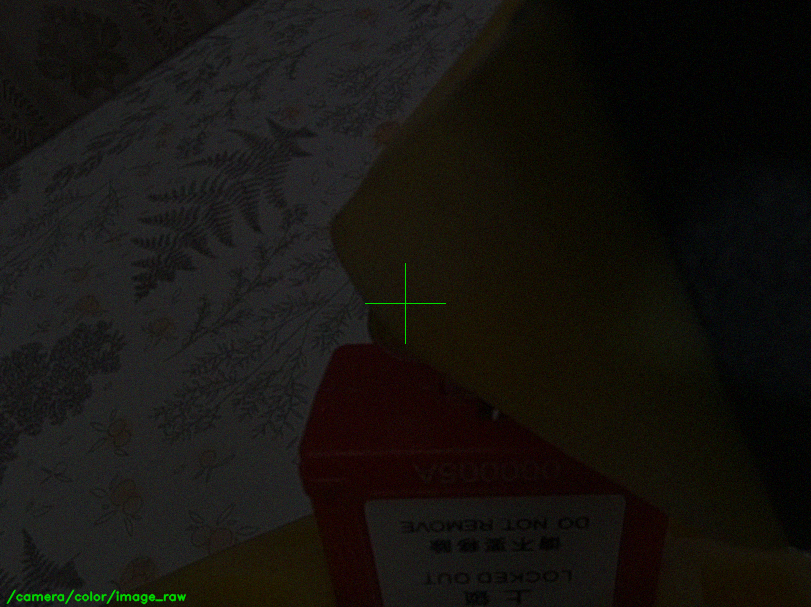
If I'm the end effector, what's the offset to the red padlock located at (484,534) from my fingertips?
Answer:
0.1 inches left, then 0.9 inches up, then 0.8 inches back
